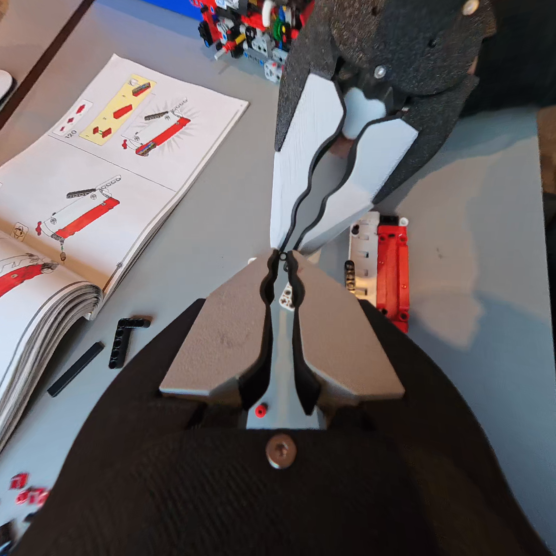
depth of point (254, 238)

231 millimetres.

Tell me if point (468, 382) is beyond 280 millimetres from the camera. Write 1 for yes and 0 for no.

0

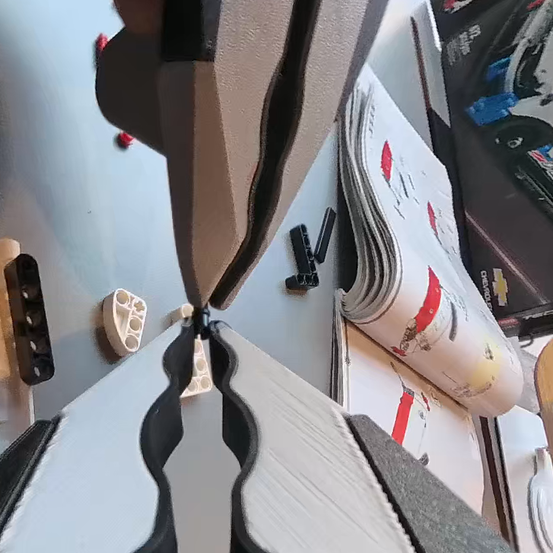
depth of point (458, 311)

347 millimetres.

Tell me if point (228, 381) is beyond 200 millimetres from the camera. Write 1 for yes and 0 for no.

0

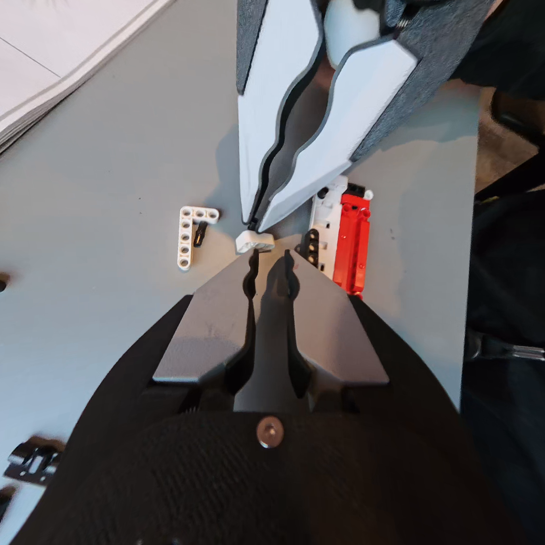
depth of point (170, 195)

149 millimetres.

Tell me if point (390, 146) is beyond 300 millimetres from the camera. Write 1 for yes and 0 for no.

0

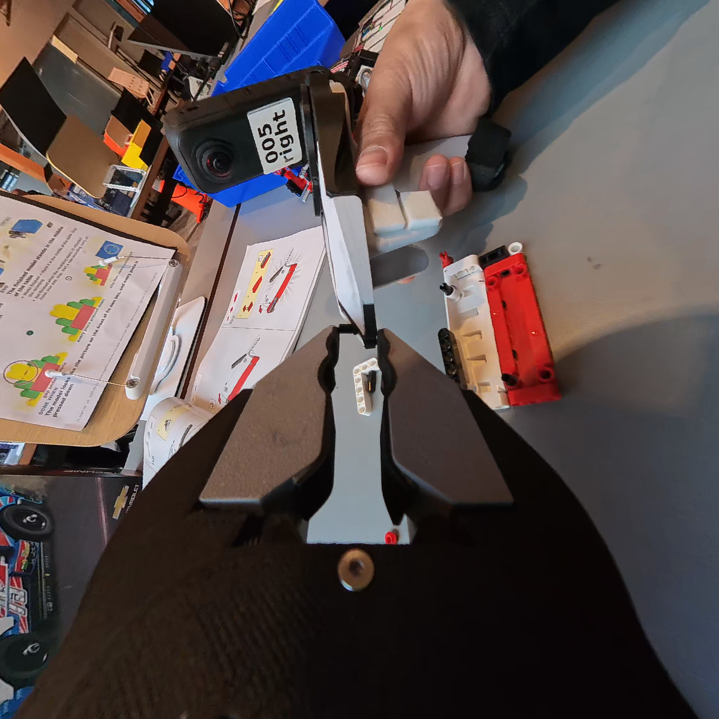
depth of point (591, 390)

144 millimetres.

Tell me if point (439, 240) is beyond 100 millimetres from the camera. Write 1 for yes and 0 for no.

1

